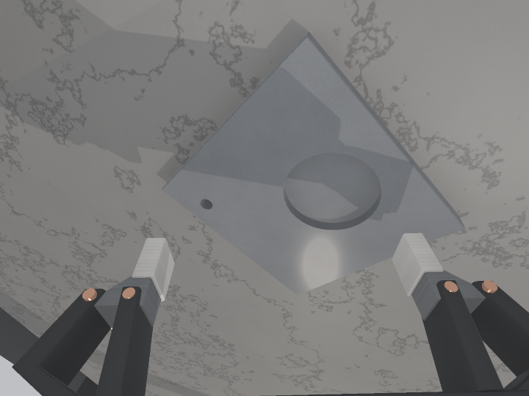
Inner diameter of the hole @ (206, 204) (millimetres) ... 8 mm
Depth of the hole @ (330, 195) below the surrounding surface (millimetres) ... 6 mm
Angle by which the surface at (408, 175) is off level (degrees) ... 0 deg
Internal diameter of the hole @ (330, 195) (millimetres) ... 52 mm
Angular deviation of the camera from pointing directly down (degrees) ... 39 deg
